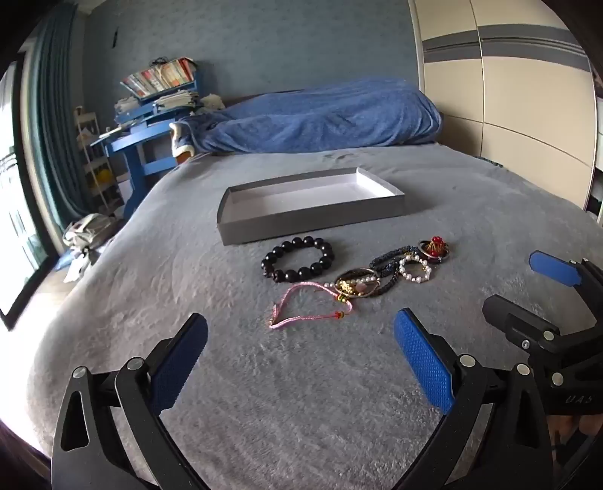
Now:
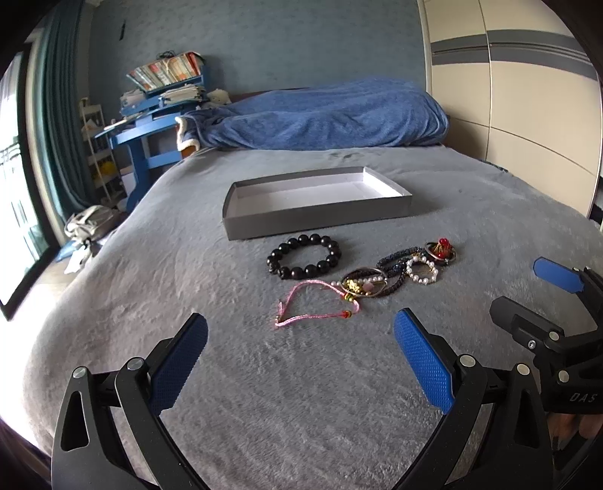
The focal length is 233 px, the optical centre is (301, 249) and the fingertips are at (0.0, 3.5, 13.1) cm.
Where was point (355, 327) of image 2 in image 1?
[348, 327]
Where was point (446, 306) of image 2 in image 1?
[440, 305]
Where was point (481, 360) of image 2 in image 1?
[480, 360]
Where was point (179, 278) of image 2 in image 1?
[176, 283]
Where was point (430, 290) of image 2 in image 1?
[424, 288]
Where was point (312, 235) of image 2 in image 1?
[305, 238]
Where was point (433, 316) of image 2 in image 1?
[427, 315]
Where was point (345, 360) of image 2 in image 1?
[338, 361]
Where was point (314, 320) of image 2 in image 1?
[308, 321]
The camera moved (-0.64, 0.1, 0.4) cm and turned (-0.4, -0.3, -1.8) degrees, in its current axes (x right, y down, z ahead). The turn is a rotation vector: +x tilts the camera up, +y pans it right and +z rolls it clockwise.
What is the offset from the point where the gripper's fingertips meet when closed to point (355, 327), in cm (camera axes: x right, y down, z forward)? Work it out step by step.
Same point in image 1: (348, 327)
Lens distortion: small
With the camera's turn undone = (348, 327) rotated by (0.4, 0.3, 1.8) degrees = (347, 327)
Disparity in x = 347 - 355 = -8 px, too small to triangulate
Estimated depth ≈ 18.9 cm
Right of the camera ≈ 4.6 cm
Down from the camera ≈ 6.7 cm
Offset = (right, down, depth) - fingertips = (4.6, 6.7, 18.9) - (0.0, 3.5, 13.1) = (4.6, 3.2, 5.8) cm
Between the fingers? no
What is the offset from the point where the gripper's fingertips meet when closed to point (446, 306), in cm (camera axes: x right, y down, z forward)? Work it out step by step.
Same point in image 1: (440, 305)
Lens distortion: too large to triangulate
Estimated depth ≈ 19.1 cm
Right of the camera ≈ 14.2 cm
Down from the camera ≈ 5.6 cm
Offset = (right, down, depth) - fingertips = (14.2, 5.6, 19.1) - (0.0, 3.5, 13.1) = (14.2, 2.1, 6.0) cm
Between the fingers? no
